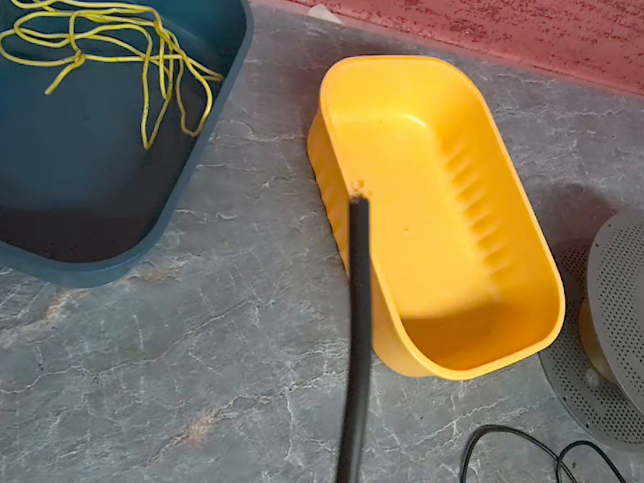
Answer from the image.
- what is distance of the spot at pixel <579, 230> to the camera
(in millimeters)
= 530
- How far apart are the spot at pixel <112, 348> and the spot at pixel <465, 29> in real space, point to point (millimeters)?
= 474
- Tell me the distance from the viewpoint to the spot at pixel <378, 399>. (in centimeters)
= 37.6
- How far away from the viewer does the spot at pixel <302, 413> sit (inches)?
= 13.8
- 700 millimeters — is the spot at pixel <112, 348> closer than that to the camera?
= Yep.
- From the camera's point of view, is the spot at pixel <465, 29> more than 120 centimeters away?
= Nope.
